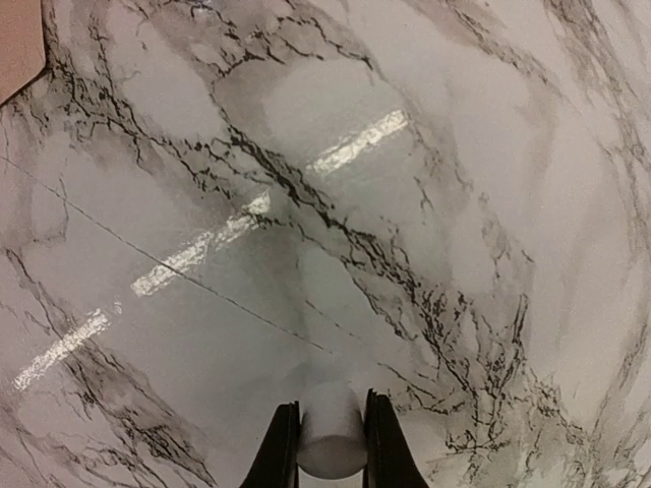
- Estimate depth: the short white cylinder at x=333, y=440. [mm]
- 78 mm.
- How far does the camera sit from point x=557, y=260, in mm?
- 123 mm.
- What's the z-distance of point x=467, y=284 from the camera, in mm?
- 121 mm.
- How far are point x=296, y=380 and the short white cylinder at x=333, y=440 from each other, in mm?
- 45 mm.
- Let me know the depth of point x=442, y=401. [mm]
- 127 mm.
